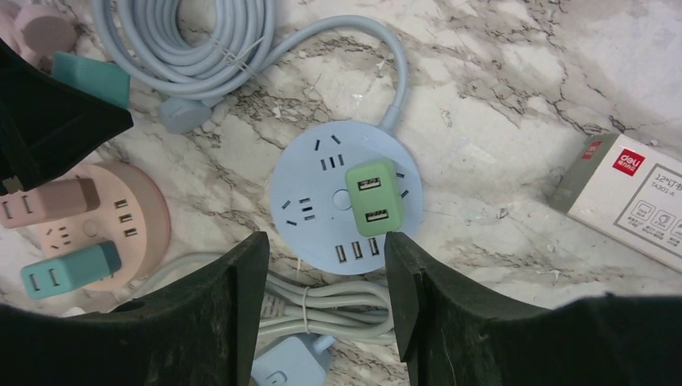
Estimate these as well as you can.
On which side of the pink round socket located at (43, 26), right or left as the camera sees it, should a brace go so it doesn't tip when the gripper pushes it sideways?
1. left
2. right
1

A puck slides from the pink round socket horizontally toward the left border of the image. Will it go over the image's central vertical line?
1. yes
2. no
2

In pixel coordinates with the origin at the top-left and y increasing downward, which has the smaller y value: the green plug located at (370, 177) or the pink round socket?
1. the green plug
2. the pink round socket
2

